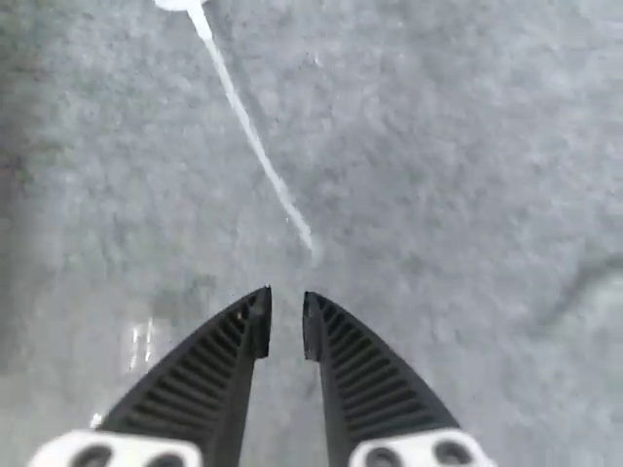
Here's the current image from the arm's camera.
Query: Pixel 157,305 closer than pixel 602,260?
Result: Yes
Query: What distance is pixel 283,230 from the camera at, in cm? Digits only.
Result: 18.0
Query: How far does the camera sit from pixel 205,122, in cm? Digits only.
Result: 17.4
